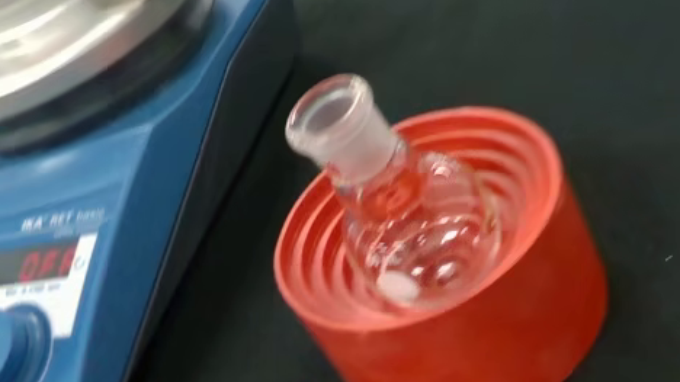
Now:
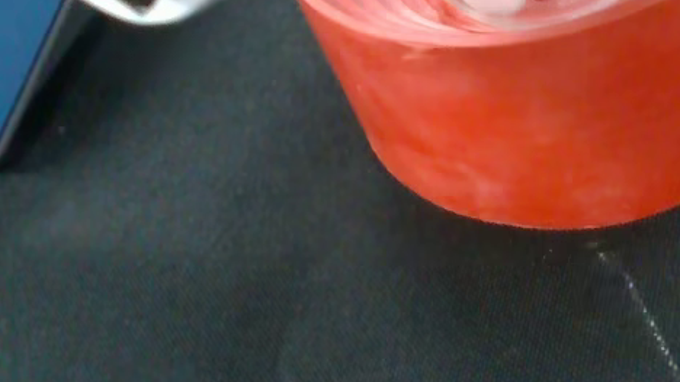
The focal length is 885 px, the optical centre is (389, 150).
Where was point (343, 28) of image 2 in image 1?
[321, 325]
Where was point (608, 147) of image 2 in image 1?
[483, 372]
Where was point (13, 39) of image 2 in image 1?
[111, 356]
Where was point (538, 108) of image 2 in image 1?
[436, 355]
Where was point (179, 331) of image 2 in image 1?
out of view
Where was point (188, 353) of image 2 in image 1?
out of view
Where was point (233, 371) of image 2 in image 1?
out of view
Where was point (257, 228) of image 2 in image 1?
out of view
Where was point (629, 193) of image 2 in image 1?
out of view
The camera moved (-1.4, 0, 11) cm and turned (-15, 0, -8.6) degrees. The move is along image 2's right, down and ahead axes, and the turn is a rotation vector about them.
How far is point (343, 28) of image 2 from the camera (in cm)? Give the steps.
In image 1: (321, 325)
Lens distortion: small
With the camera's turn undone = (321, 325) rotated by (15, 0, 8.6) degrees = (314, 80)
Parallax in y = 80 - 28 = 52 px
Pixels from centre = 80 - 150 = -70 px
Depth = (focal length * move down - pixels from centre * move ahead) / parallax = (885 * 0 - (-70) * 11) / 52 = (0 - (-770)) / 52 = 770 / 52 = 14.8 cm
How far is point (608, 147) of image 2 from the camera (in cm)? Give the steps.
In image 1: (483, 372)
Lens distortion: small
With the camera's turn undone = (483, 372) rotated by (15, 0, 8.6) degrees = (464, 148)
Parallax in x = 464 - 608 = -144 px
Pixels from centre = 464 - 389 = 75 px
Depth = (focal length * move right - pixels from centre * move ahead) / parallax = (885 * (-1.4) - 75 * 11) / (-144) = (-1239 - 825) / (-144) = -2064 / (-144) = 14.3 cm
